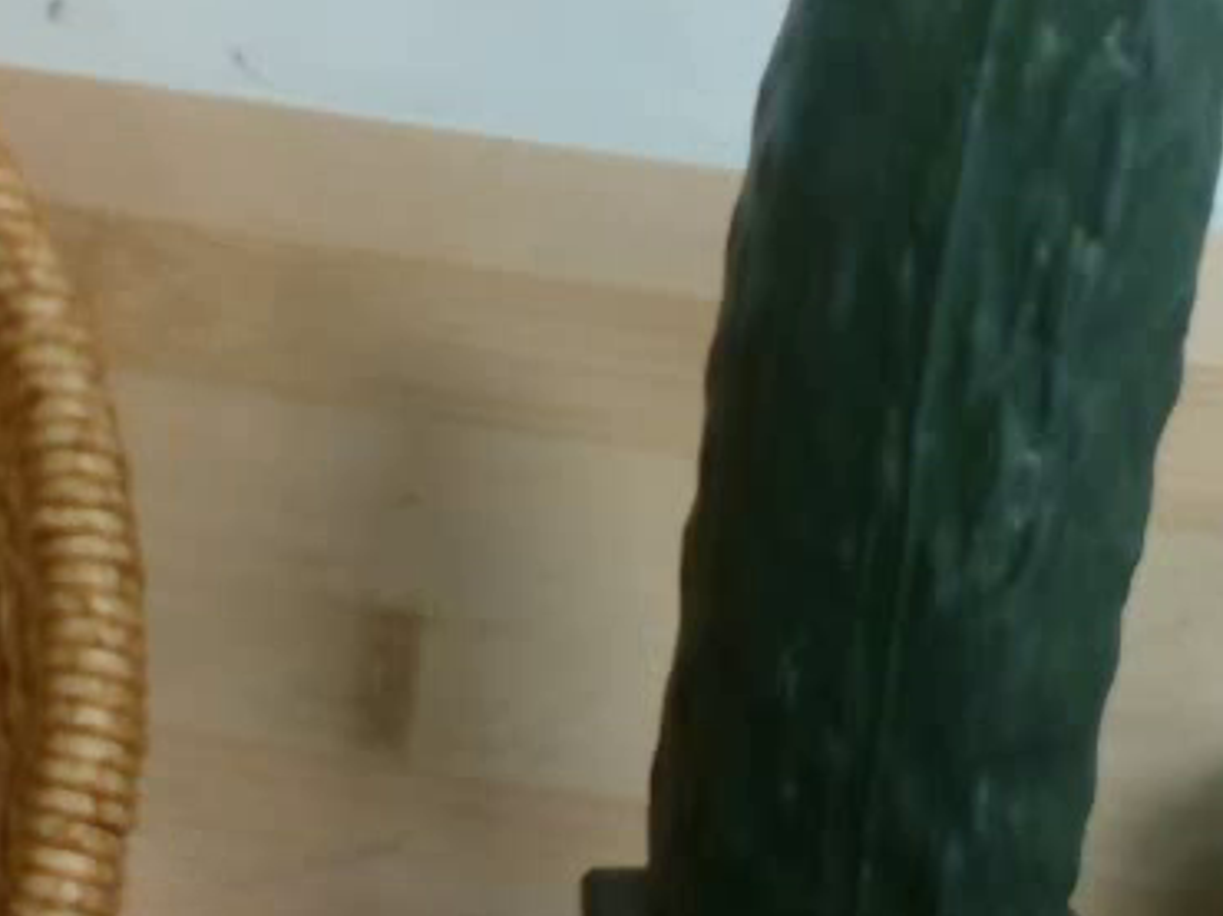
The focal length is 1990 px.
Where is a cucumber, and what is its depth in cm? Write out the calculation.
Pixel: (943, 372)
Edge pixels: (698, 488), (1131, 566)
Size in pixels = sqrt((1131 - 698)^2 + (566 - 488)^2) = 440 px
Real size ≈ 3.0 cm
Distance = focal length * real size / size in pixels = 1990 * 3.0 / 440 = 13.6 cm
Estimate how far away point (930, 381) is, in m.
0.130
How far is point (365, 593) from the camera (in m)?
0.270
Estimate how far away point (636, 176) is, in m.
0.281
